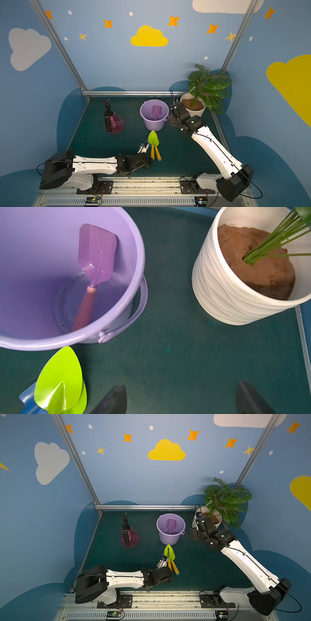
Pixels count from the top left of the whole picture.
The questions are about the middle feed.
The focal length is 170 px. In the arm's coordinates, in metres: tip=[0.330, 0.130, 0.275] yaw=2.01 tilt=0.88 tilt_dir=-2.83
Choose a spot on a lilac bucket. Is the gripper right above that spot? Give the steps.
Lilac bucket: pixel (0, 265)
Spot straight below the gripper: (155, 384)
Gap right in the picture ≈ -0.231 m
Gap up in the picture ≈ 0.142 m
Picture right, in the arm's axes = (cos(yaw), sin(yaw)) = (cos(2.01), sin(2.01)) = (-0.425, 0.905)
Picture up, in the arm's axes = (-sin(yaw), cos(yaw)) = (-0.905, -0.425)
Move = gap right × picture right + gap up × picture up = -0.231 × (-0.425, 0.905) + 0.142 × (-0.905, -0.425) = (-0.030, -0.269) m
Target = tip + move = (0.330, 0.130) + (-0.030, -0.269) = (0.300, -0.139) m
Distance to move = √((-0.030)² + (-0.269)²) = 0.271 m
Lined up (within 0.02 m)? 0.271 ≥ 0.02, so no
